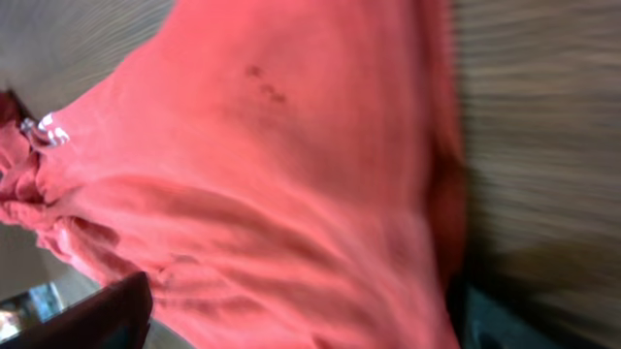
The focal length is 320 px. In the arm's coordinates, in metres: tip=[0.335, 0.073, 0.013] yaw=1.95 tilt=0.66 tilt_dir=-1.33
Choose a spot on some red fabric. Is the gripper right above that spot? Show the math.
Red fabric: at (250, 177)
Going straight down, the gripper lands at: (348, 253)
Gap right in the picture ≈ -0.050 m
Gap up in the picture ≈ 0.017 m
Picture right, in the arm's axes = (cos(yaw), sin(yaw)) = (cos(1.95), sin(1.95)) = (-0.370, 0.929)
Picture up, in the arm's axes = (-sin(yaw), cos(yaw)) = (-0.929, -0.370)
Move = gap right × picture right + gap up × picture up = -0.050 × (-0.370, 0.929) + 0.017 × (-0.929, -0.370) = (0.003, -0.053) m
Target = tip + move = (0.335, 0.073) + (0.003, -0.053) = (0.338, 0.020) m
Distance to move = √(0.003² + (-0.053)²) = 0.053 m
Lined up (within 0.02 m)? 0.053 ≥ 0.02, so no
